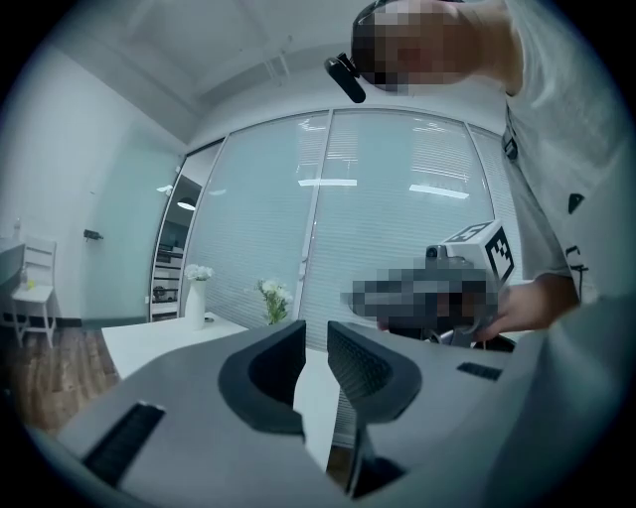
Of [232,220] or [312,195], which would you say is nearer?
[312,195]

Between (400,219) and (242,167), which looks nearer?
(400,219)

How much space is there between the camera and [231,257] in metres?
0.90

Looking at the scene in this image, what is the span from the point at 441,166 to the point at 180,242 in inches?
115.70

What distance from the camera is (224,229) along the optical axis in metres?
0.96

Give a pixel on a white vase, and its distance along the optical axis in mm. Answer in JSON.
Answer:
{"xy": [196, 297], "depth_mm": 537}

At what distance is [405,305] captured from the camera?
10.1cm

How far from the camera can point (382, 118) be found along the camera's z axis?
2.802 ft

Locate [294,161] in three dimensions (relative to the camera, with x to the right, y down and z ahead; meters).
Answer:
(-0.168, -0.617, 0.929)

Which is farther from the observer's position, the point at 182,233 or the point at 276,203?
the point at 182,233

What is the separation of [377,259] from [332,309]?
32.8 cm

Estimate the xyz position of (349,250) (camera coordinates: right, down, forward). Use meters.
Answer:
(0.151, -0.004, 0.744)

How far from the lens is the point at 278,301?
577 millimetres

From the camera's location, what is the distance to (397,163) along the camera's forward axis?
2.523ft

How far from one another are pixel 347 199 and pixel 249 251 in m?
0.65

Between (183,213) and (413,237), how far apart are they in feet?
8.93

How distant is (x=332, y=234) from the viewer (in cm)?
77.8

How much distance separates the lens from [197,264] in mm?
982
